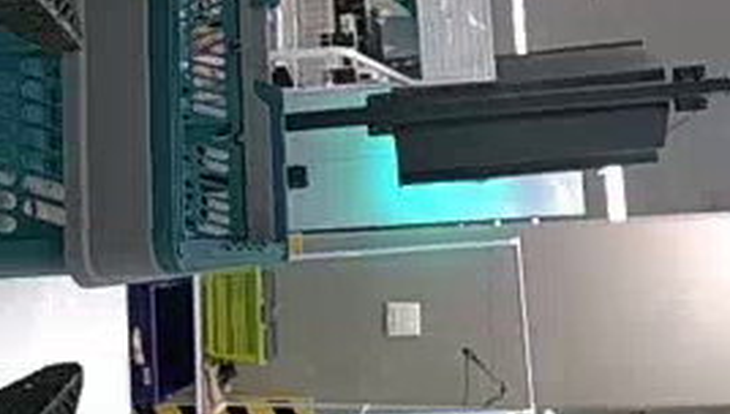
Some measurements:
[request] Give a pixel on any dark teal basket, and its distance along the optical axis in feet.
[reply] (110, 178), 0.9 feet
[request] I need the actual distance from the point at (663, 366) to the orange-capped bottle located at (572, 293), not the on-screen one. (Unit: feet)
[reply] The camera can't see the orange-capped bottle from here.
[request] Which is nearer to the camera, would you say: the grey wall located at (350, 290) or the point at (723, 66)?
[reply] Should be the grey wall located at (350, 290).
[request] Give the pixel coordinates of the lime-green crate.
[reply] (238, 317)
